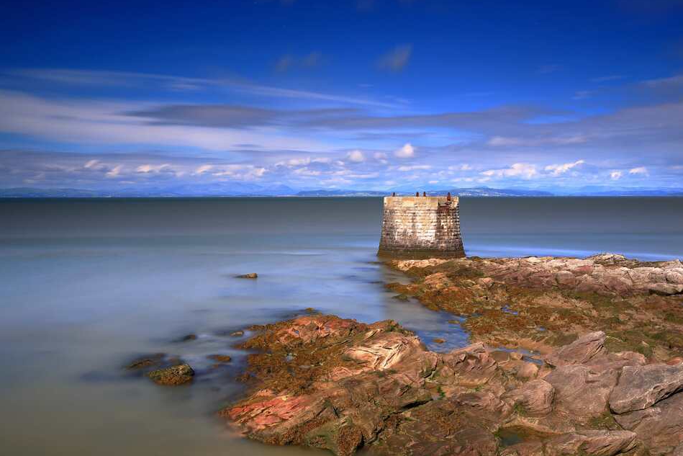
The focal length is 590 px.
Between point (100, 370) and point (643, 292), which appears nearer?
point (100, 370)

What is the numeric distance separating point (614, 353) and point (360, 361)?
18.3 ft

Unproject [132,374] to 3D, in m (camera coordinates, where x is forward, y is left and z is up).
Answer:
(14.00, 5.04, -3.54)

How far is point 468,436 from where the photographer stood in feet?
30.5

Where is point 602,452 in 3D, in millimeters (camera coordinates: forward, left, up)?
(8460, -3806, -3276)

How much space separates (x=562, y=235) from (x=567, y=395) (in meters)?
56.3

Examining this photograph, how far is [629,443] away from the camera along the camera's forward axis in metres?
8.56

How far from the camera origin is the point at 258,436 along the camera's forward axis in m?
10.3

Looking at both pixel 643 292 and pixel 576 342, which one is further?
pixel 643 292

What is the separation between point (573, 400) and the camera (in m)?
10.3

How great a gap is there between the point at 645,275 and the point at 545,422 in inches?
623

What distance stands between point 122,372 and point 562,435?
1027cm

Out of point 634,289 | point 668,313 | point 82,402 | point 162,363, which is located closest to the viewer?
point 82,402

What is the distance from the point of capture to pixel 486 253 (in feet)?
140

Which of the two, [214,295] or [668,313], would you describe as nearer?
[668,313]

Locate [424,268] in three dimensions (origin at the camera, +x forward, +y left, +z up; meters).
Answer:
(30.30, -4.31, -2.10)

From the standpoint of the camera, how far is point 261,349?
1574 centimetres

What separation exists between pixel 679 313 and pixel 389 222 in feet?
63.0

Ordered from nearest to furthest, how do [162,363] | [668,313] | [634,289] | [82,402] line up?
[82,402] < [162,363] < [668,313] < [634,289]

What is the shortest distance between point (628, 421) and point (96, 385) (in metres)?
11.1

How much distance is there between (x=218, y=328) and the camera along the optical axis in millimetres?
18484

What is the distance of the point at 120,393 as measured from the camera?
12.8 metres

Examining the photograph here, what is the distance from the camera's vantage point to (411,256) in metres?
34.7
